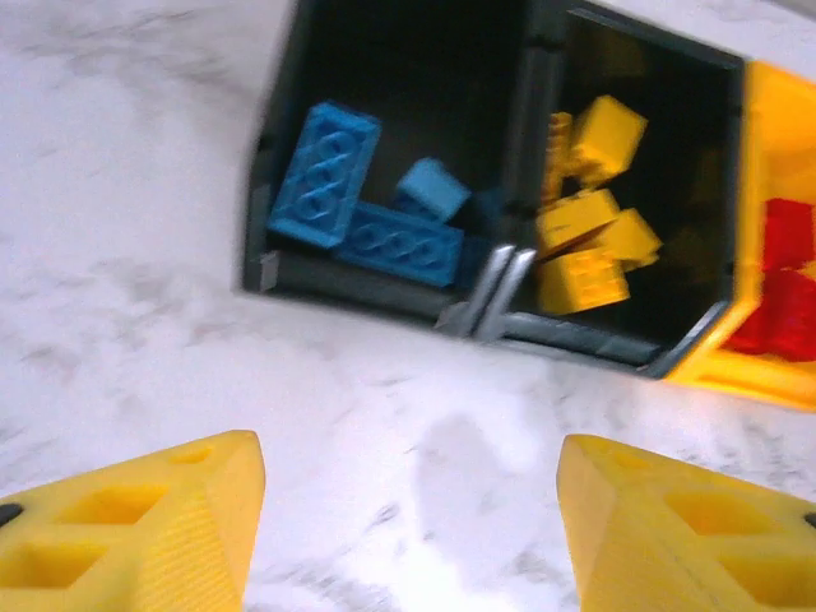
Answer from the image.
Query: If your gaze crosses the photo side to side and lands on the red bricks at pixel (784, 293) later than the yellow bricks at pixel (593, 217), which edge is it heading toward, right or left?
Result: right
Query: To push the yellow bricks at pixel (593, 217) away from the red bricks at pixel (784, 293), should I put my hand on the right or left side of the yellow bricks at pixel (593, 217), as seen from the camera?
Result: right
